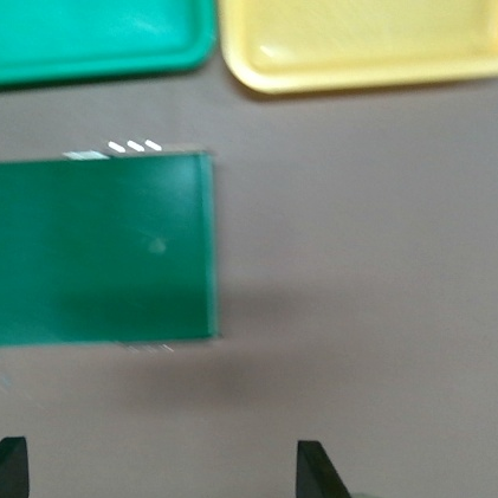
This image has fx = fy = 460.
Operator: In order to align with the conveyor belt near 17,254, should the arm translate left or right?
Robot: left
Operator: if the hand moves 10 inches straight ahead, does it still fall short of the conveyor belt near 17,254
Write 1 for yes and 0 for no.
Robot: 0
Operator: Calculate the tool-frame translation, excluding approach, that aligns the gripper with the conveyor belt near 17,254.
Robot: left 5.2 inches / up 2.4 inches
